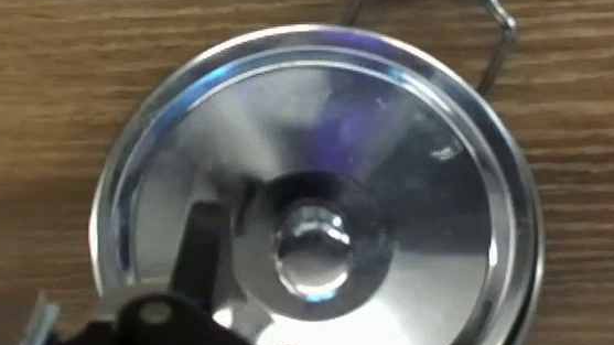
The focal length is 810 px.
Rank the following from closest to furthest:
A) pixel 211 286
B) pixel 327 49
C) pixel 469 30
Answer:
pixel 211 286 → pixel 327 49 → pixel 469 30

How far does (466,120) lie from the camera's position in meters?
0.177

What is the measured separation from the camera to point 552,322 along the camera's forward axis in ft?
0.716

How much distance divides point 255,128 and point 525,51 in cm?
7.4

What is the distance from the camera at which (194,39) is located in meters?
0.205

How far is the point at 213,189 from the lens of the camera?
18.6 centimetres

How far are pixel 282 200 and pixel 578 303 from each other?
0.090 m

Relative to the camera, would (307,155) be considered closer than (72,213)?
Yes

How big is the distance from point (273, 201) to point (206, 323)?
0.075 metres

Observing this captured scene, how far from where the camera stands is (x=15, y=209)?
216mm

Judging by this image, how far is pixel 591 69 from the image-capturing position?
20.5 centimetres

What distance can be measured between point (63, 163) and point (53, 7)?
4.0 centimetres

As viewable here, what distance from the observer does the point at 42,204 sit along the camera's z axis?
0.215 metres

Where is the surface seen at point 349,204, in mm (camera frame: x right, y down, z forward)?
(10, 7, 182)

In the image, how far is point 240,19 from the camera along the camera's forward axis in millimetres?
204

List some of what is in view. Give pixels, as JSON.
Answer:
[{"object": "lid knob", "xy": [315, 251]}]

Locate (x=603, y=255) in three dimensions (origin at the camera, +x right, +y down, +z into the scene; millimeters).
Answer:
(79, 22, 214)

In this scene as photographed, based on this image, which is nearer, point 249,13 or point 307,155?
point 307,155
